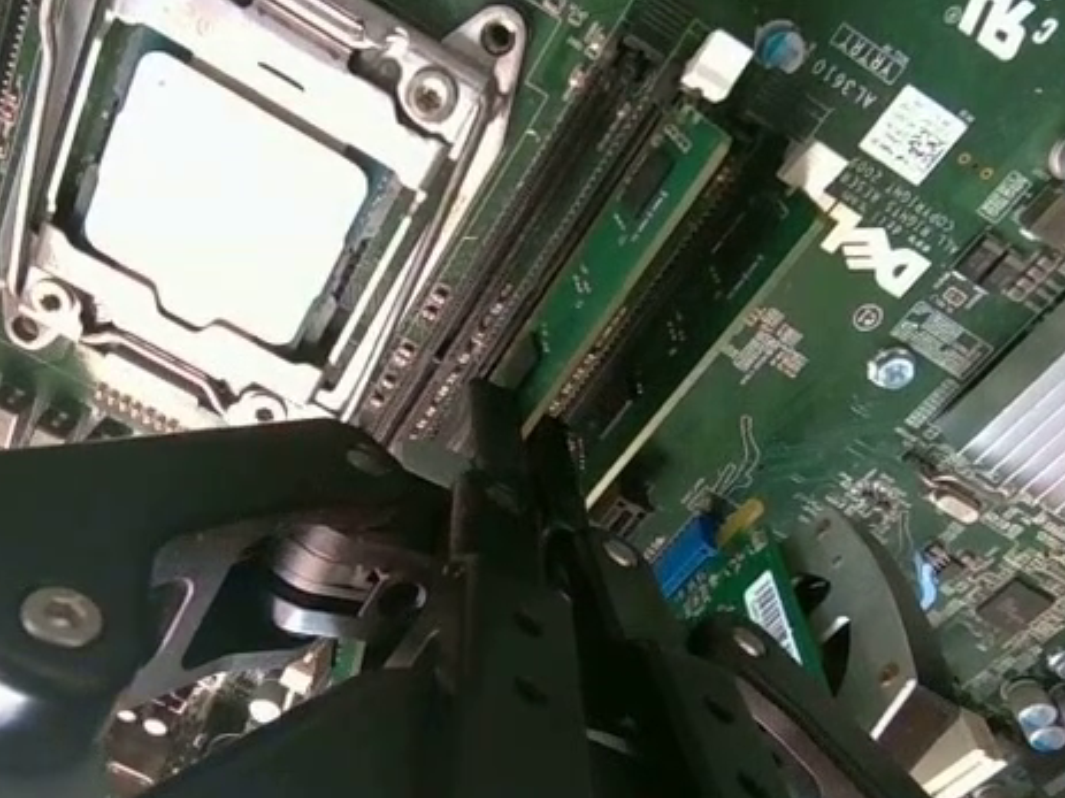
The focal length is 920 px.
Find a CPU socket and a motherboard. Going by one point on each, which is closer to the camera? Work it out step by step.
CPU socket: pixel (254, 159), depth ≈ 15.6 cm
Motherboard: pixel (801, 217), depth ≈ 13.0 cm
Compare the depths: 13.0 < 15.6
Closer: motherboard
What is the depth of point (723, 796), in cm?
8.2
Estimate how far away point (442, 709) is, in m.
0.08
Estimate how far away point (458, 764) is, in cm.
7.3
